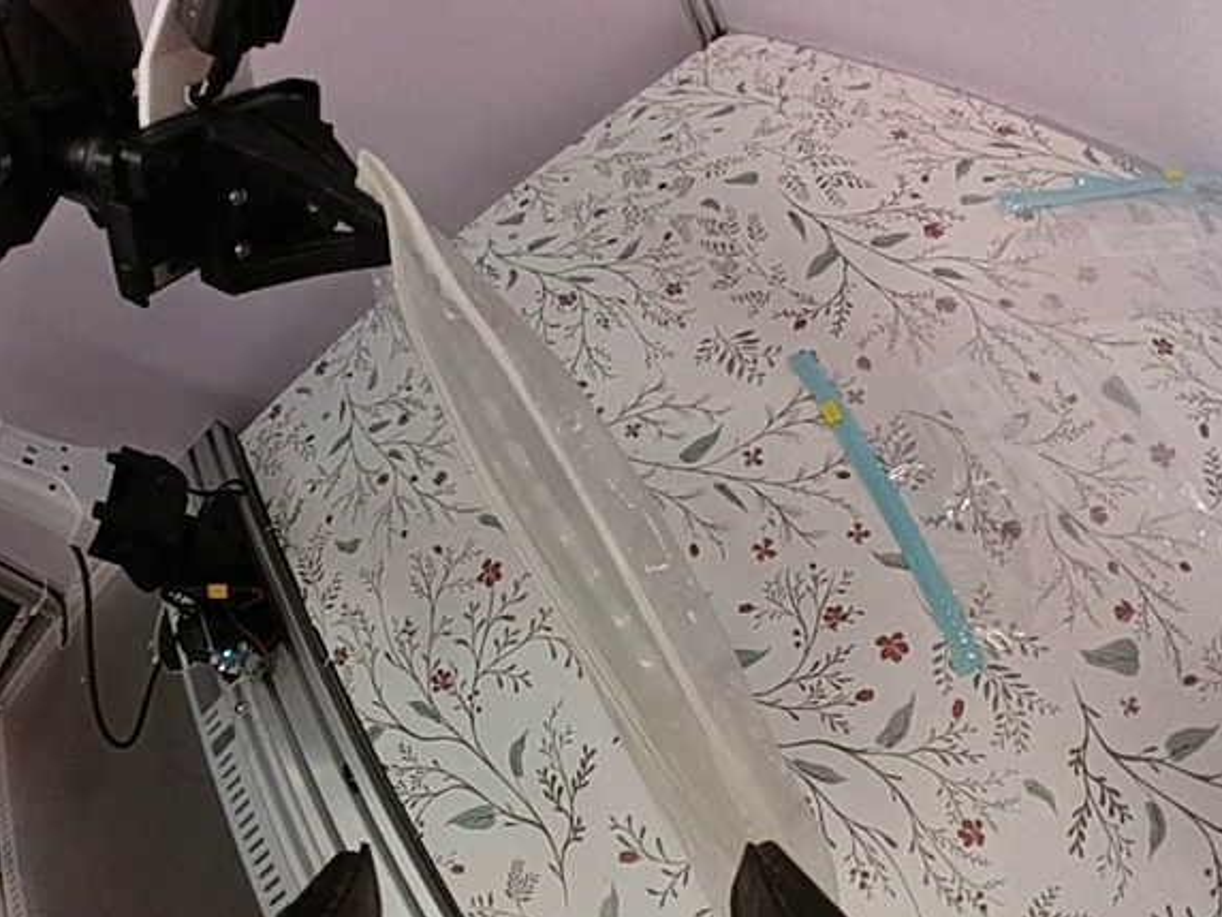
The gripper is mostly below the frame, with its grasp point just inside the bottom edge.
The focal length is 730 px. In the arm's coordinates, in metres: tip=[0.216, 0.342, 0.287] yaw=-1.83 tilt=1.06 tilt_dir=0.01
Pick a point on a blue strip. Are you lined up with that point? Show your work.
Blue strip: pixel (966, 653)
Spot straight below the gripper: (803, 890)
Offset right in the picture ≈ 0.100 m
Offset up in the picture ≈ 0.101 m
Picture right, in the arm's axes = (cos(yaw), sin(yaw)) = (cos(-1.83), sin(-1.83)) = (-0.256, -0.967)
Picture up, in the arm's axes = (-sin(yaw), cos(yaw)) = (0.967, -0.256)
Move = offset right * picture right + offset up * picture up = 0.100 * (-0.256, -0.967) + 0.101 * (0.967, -0.256) = (0.072, -0.123) m
New position = tip + move = (0.216, 0.342) + (0.072, -0.123) = (0.288, 0.219) m
Length of the move = sqrt(0.072^2 + (-0.123)^2) = 0.143 m
Lined up (within 0.02 m)? 0.143 >= 0.02, so no
